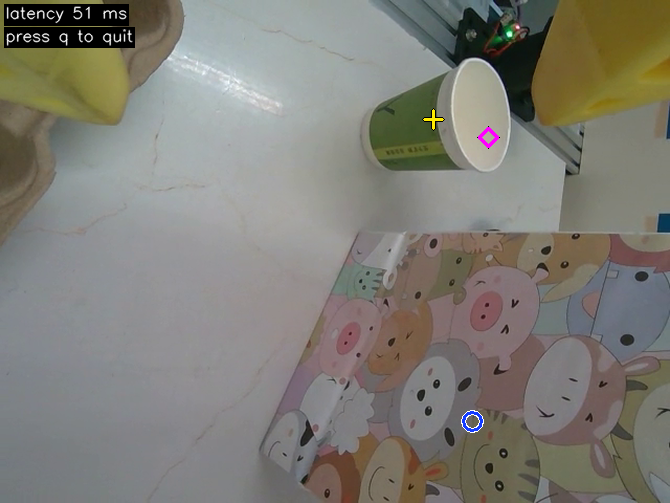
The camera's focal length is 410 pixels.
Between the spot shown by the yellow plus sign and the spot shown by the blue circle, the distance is 212 mm.
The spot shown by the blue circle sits 223 mm from the camera.
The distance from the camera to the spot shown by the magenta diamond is 333 mm.
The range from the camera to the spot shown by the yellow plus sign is 312 mm.
